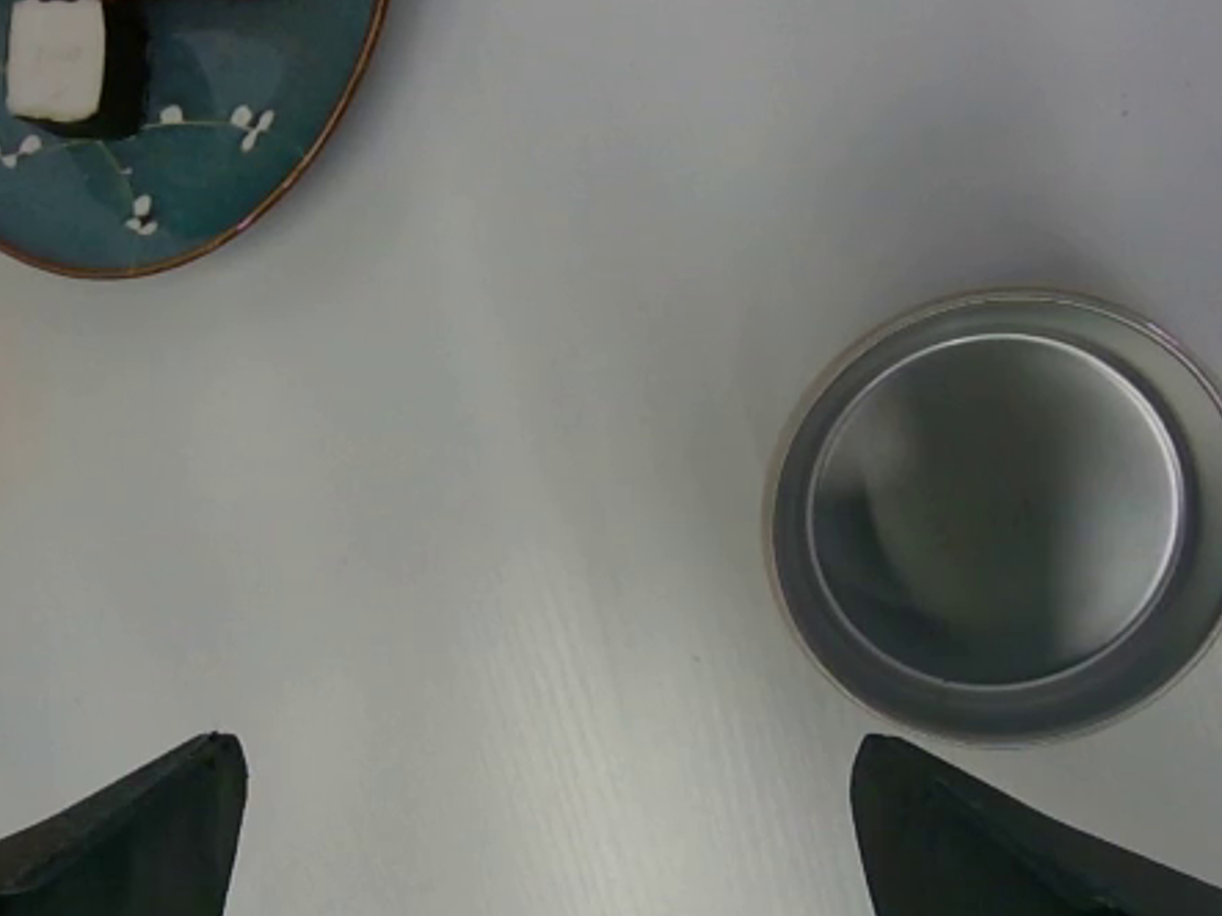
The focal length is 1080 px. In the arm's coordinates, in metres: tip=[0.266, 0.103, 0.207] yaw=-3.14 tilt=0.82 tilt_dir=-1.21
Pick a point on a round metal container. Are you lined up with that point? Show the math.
Round metal container: at (1016, 520)
Where the gripper would land if it went straight down: (779, 613)
Error right in the image ≈ 0.066 m
Error up in the image ≈ 0.029 m
Image right, in the arm's axes = (cos(yaw), sin(yaw)) = (cos(-3.14), sin(-3.14)) = (-1.000, -0.002)
Image up, in the arm's axes = (-sin(yaw), cos(yaw)) = (0.002, -1.000)
Move = error right × image right + error up × image up = 0.066 × (-1.000, -0.002) + 0.029 × (0.002, -1.000) = (-0.066, -0.029) m
Goal = tip + move = (0.266, 0.103) + (-0.066, -0.029) = (0.200, 0.074) m
Length of the move = √((-0.066)² + (-0.029)²) = 0.072 m
Lined up (within 0.02 m)? 0.072 ≥ 0.02, so no
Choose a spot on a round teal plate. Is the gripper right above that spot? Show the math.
Round teal plate: at (255, 78)
Where the gripper would land if it went straight down: (779, 613)
Error right in the image ≈ -0.170 m
Error up in the image ≈ 0.173 m
Image right, in the arm's axes = (cos(yaw), sin(yaw)) = (cos(-3.14), sin(-3.14)) = (-1.000, -0.002)
Image up, in the arm's axes = (-sin(yaw), cos(yaw)) = (0.002, -1.000)
Move = error right × image right + error up × image up = -0.170 × (-1.000, -0.002) + 0.173 × (0.002, -1.000) = (0.170, -0.173) m
Goal = tip + move = (0.266, 0.103) + (0.170, -0.173) = (0.436, -0.070) m
Length of the move = √(0.170² + (-0.173)²) = 0.243 m
Lined up (within 0.02 m)? 0.243 ≥ 0.02, so no
